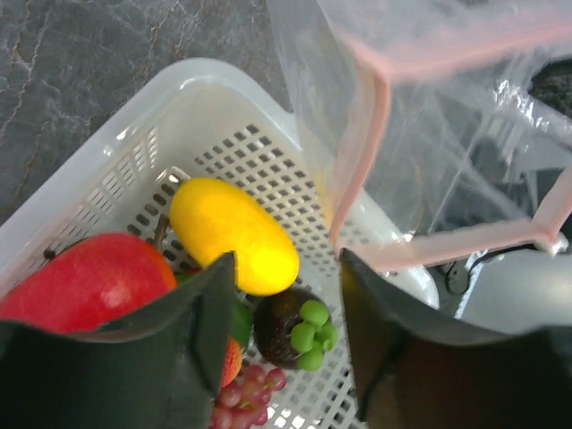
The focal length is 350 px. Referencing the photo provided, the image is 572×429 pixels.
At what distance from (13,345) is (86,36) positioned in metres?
0.26

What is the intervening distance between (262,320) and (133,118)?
6.94 inches

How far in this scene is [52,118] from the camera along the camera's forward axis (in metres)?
0.23

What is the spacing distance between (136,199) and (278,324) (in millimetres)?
137

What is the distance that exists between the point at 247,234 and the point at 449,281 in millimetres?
326

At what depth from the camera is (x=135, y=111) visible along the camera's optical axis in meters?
0.15

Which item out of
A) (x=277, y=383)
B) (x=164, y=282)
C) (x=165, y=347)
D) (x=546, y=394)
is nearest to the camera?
(x=546, y=394)

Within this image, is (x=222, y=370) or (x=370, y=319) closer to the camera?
(x=370, y=319)

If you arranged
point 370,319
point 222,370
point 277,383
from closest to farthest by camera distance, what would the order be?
point 370,319, point 222,370, point 277,383

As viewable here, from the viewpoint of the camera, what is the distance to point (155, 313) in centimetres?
8.3

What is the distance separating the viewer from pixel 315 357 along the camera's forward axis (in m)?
0.26

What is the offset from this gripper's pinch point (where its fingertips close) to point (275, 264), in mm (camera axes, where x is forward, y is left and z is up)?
(93, 9, -15)

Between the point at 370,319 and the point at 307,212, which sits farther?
the point at 307,212

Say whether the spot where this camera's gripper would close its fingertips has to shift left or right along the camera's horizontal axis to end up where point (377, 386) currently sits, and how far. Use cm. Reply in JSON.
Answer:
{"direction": "right", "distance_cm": 2.2}

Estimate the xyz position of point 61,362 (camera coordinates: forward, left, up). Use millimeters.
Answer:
(41, 27, -17)

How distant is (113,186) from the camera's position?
0.621ft

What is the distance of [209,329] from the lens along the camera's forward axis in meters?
0.10

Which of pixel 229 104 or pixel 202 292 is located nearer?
pixel 202 292

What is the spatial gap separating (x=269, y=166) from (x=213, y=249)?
2.51 inches

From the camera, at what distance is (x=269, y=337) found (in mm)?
263

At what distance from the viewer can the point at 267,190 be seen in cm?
24.9

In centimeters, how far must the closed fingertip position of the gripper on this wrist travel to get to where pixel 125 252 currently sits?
7.6

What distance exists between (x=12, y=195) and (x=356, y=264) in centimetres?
21.9

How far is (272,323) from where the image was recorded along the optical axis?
0.27m

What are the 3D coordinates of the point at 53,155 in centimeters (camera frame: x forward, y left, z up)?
(22.6, 15.5, 4.0)

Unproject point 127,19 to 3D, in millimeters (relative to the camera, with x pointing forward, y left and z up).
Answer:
(245, 116, 139)

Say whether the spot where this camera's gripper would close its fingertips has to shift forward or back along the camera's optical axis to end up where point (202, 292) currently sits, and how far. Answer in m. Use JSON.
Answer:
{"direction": "back", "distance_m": 0.052}
